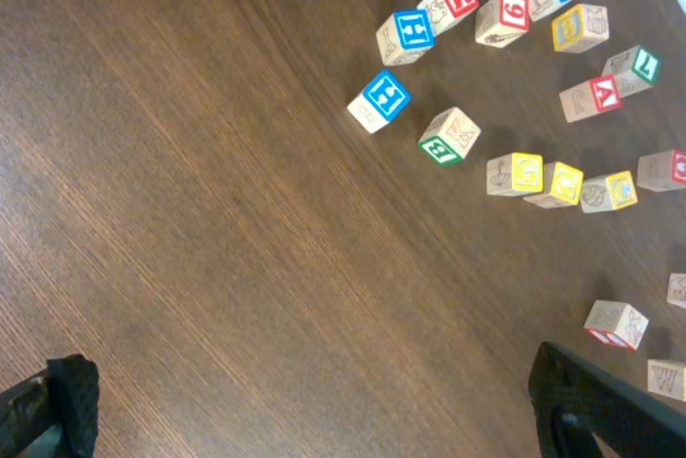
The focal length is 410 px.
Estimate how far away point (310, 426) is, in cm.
30.6
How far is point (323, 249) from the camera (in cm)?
31.7
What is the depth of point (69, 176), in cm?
27.3
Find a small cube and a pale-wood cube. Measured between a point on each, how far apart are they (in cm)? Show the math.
Small cube: pixel (582, 24), depth ~ 36.4 cm
Pale-wood cube: pixel (666, 169), depth ~ 38.5 cm
Difference in the image plane ~ 15.7 cm
Depth difference = 38.5 - 36.4 = 2.1 cm
Total distance = sqrt(difference in the image plane**2 + depth difference**2) = sqrt(15.7**2 + 2.1**2) = 15.8 cm
